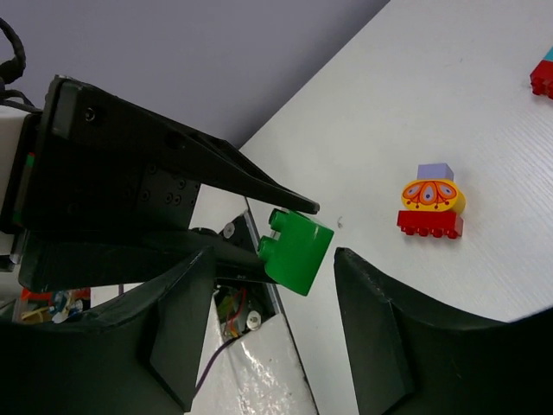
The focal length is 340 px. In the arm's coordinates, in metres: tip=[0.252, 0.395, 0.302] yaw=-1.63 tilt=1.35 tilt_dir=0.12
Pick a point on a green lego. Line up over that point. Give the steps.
Green lego: pixel (292, 257)
Where the gripper would land: (285, 258)
Error right in the picture ~ 0.003 m
Error up in the picture ~ 0.000 m
Picture right, in the arm's axes = (cos(yaw), sin(yaw)) = (cos(-1.63), sin(-1.63)) = (-0.059, -0.998)
Picture up, in the arm's axes = (-sin(yaw), cos(yaw)) = (0.998, -0.059)
Move = error right * picture right + error up * picture up = 0.003 * (-0.059, -0.998) + 0.000 * (0.998, -0.059) = (0.000, -0.003) m
Target = tip + move = (0.252, 0.395) + (0.000, -0.003) = (0.252, 0.392) m
Length of the move = sqrt(0.000**2 + (-0.003)**2) = 0.003 m
Lined up to begin with (within 0.02 m)? 0.003 < 0.02, so yes
